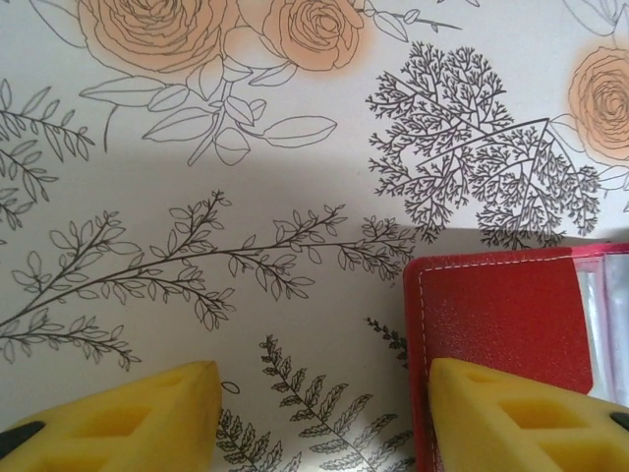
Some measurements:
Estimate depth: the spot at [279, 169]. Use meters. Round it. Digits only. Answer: 0.10
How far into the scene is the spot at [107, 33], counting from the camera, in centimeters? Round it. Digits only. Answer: 9
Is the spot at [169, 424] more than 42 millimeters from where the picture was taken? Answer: yes
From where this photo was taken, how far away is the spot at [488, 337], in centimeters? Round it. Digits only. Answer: 11
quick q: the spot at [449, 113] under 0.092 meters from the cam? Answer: no
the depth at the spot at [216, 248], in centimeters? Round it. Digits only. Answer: 10
